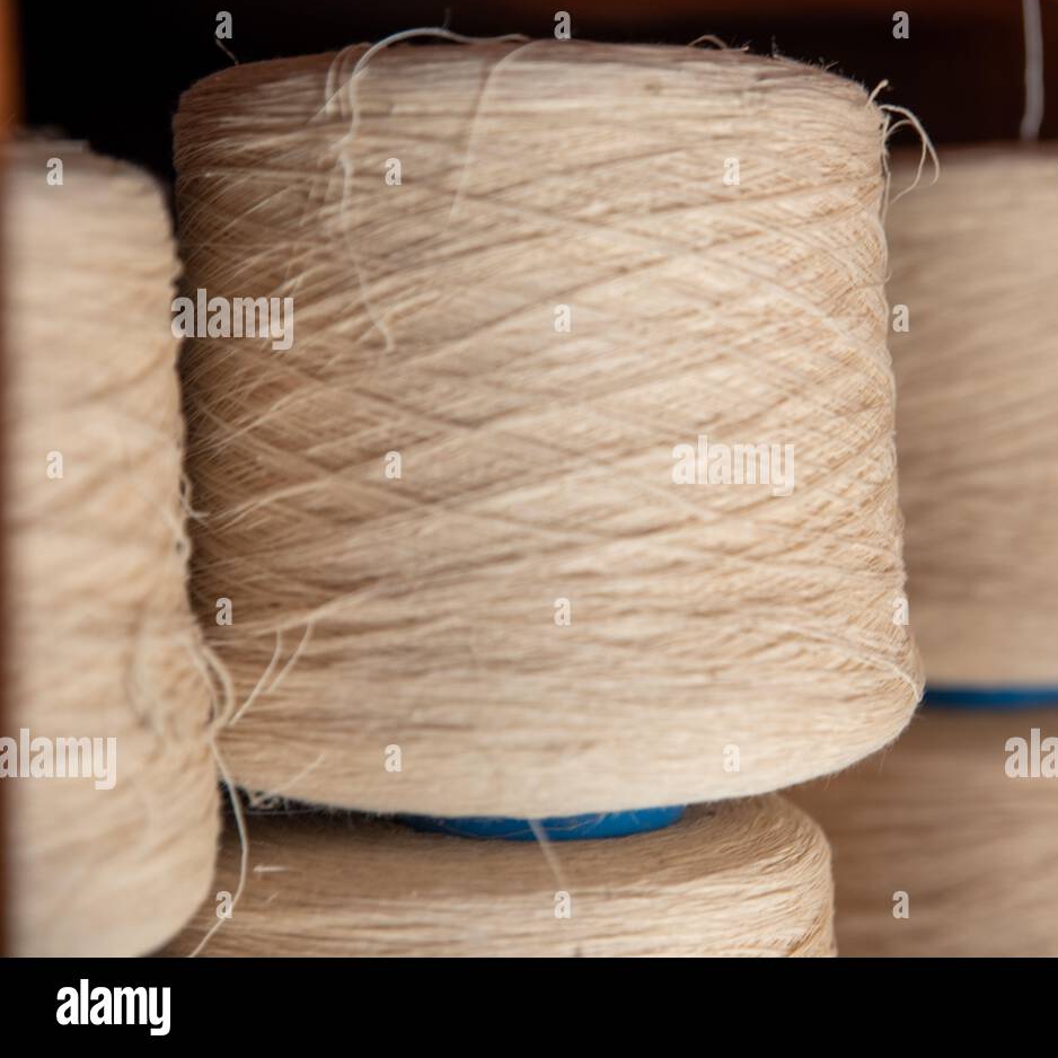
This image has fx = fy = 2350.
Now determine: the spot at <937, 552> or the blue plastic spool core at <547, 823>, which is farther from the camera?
The spot at <937, 552>.
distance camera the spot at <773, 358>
0.499 m.
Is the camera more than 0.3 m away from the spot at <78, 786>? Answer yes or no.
Yes.
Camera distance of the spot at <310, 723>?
0.490 m.
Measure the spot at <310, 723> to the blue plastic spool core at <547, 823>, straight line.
0.071 m.
